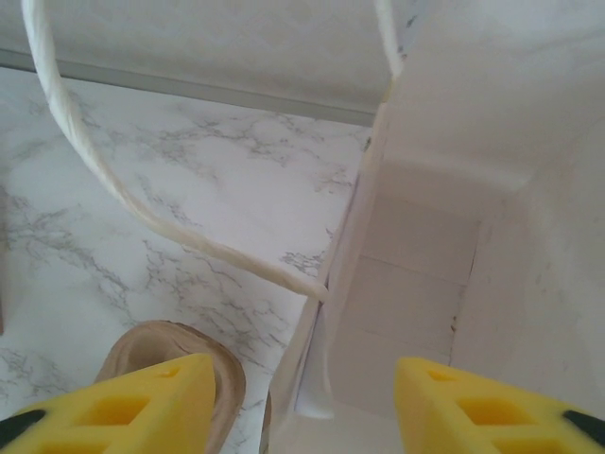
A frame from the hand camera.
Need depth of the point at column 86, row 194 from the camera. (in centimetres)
43
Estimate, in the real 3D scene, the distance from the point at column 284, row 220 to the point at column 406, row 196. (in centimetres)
13
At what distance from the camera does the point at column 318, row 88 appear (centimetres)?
42
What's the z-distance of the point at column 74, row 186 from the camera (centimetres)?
43
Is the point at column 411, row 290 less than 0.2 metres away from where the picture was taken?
no
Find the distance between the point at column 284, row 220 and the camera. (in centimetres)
40
